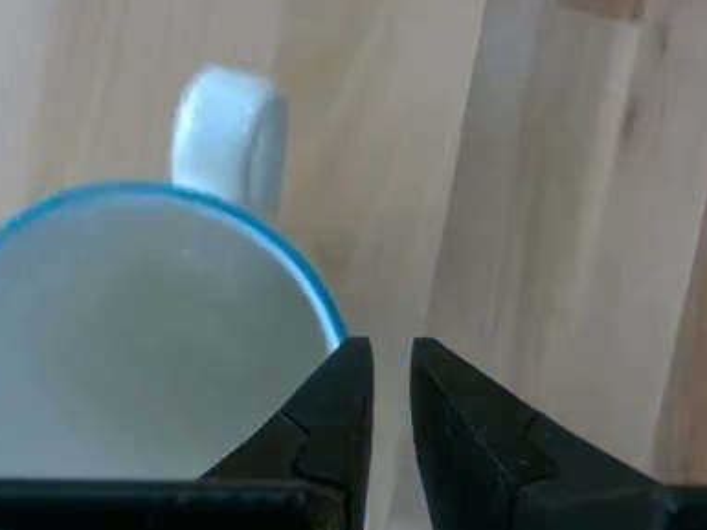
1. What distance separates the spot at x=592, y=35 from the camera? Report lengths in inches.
10 inches
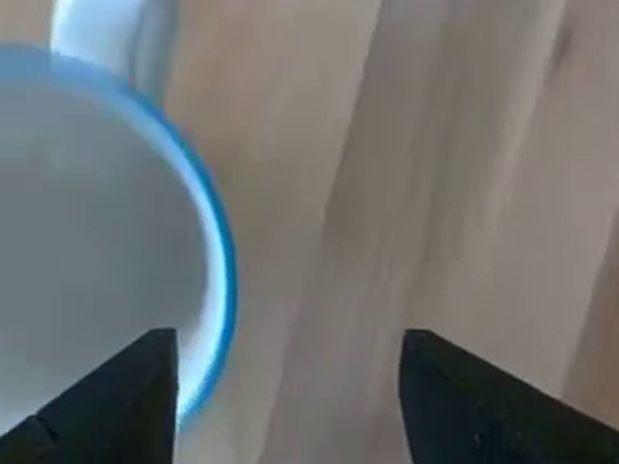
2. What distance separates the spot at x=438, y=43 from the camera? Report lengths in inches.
11 inches
